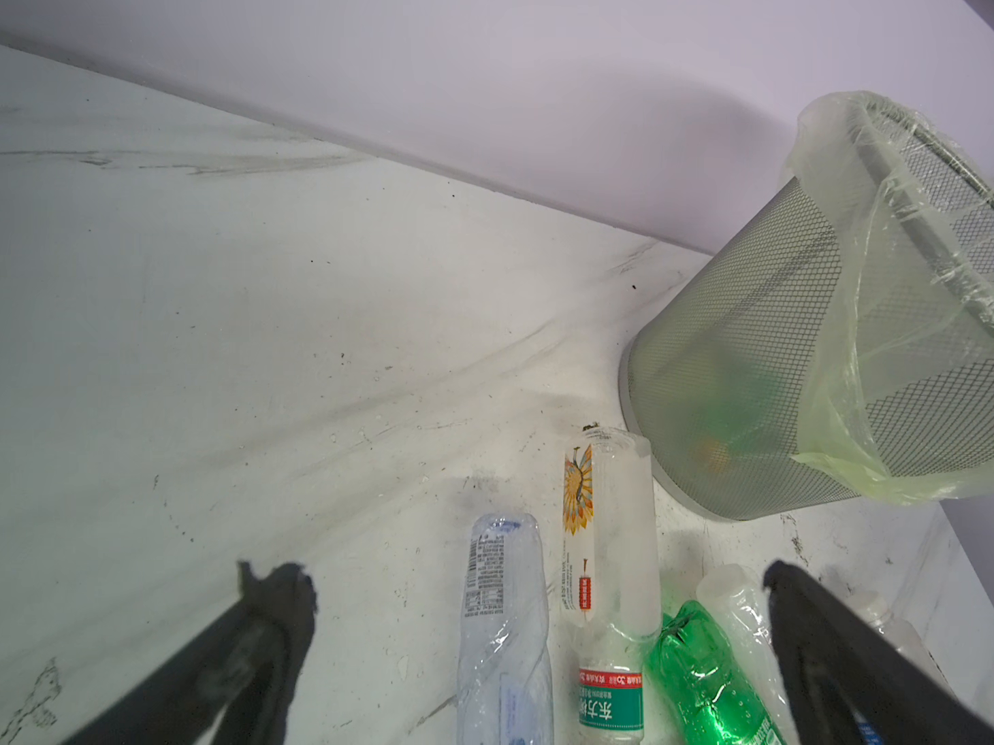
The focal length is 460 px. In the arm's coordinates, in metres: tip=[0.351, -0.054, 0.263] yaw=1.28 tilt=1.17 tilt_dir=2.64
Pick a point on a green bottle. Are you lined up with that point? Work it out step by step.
Green bottle: at (694, 669)
Going straight down, the gripper lands at: (357, 665)
Offset right in the image ≈ 0.220 m
Offset up in the image ≈ 0.001 m
Image right, in the arm's axes = (cos(yaw), sin(yaw)) = (cos(1.28), sin(1.28)) = (0.287, 0.958)
Image up, in the arm's axes = (-sin(yaw), cos(yaw)) = (-0.958, 0.287)
Move = offset right × image right + offset up × image up = 0.220 × (0.287, 0.958) + 0.001 × (-0.958, 0.287) = (0.062, 0.211) m
Target = tip + move = (0.351, -0.054) + (0.062, 0.211) = (0.413, 0.157) m
Length of the move = √(0.062² + 0.211²) = 0.220 m
Lined up (within 0.02 m)? 0.220 ≥ 0.02, so no
